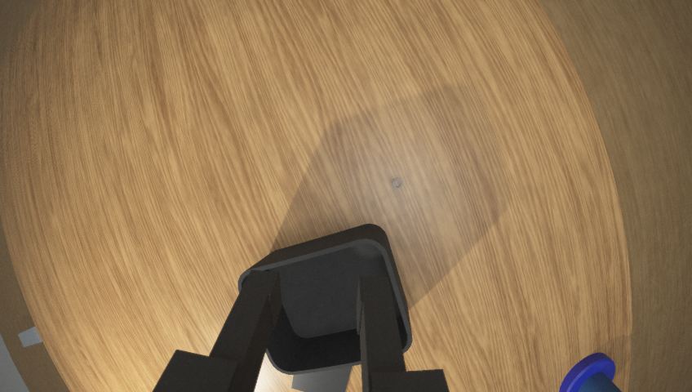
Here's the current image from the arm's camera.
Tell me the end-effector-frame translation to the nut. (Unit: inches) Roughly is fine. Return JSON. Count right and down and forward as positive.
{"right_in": 2, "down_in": 0, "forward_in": 6}

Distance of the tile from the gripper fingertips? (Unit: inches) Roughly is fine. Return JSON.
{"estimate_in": 10}

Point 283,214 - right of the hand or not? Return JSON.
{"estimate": false}

